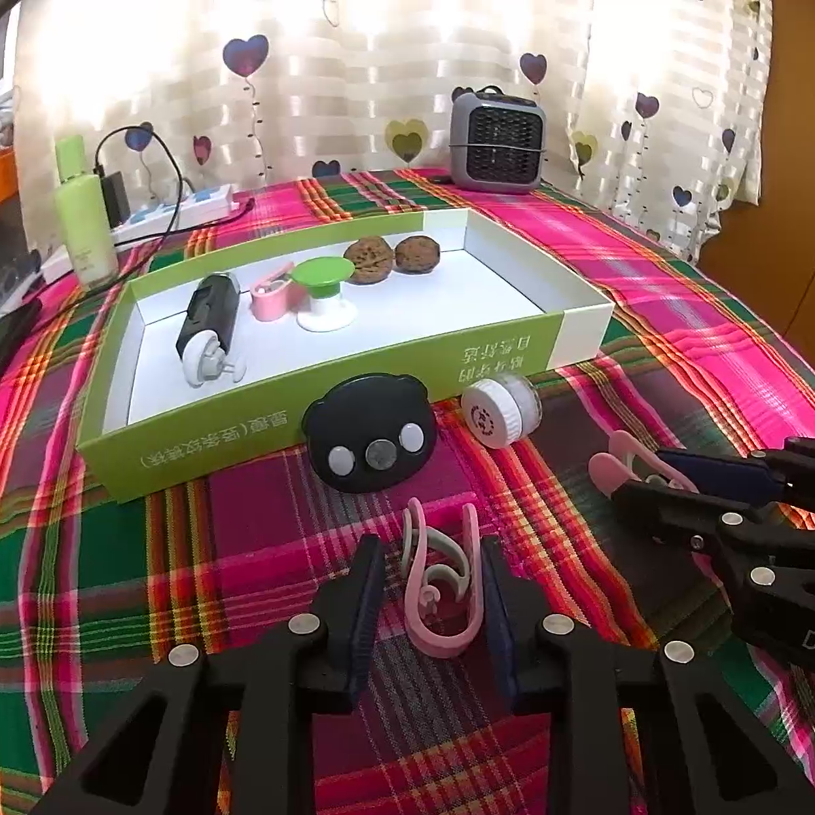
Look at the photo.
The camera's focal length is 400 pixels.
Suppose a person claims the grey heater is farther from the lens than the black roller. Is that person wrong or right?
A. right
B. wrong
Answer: A. right
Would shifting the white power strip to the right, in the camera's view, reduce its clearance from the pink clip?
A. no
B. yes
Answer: B. yes
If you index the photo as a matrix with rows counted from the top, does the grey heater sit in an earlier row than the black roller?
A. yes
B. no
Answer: A. yes
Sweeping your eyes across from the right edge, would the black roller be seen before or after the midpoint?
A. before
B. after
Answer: B. after
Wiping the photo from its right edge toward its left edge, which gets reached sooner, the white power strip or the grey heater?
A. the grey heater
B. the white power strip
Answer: A. the grey heater
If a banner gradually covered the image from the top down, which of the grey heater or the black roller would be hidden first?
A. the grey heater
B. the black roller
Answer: A. the grey heater
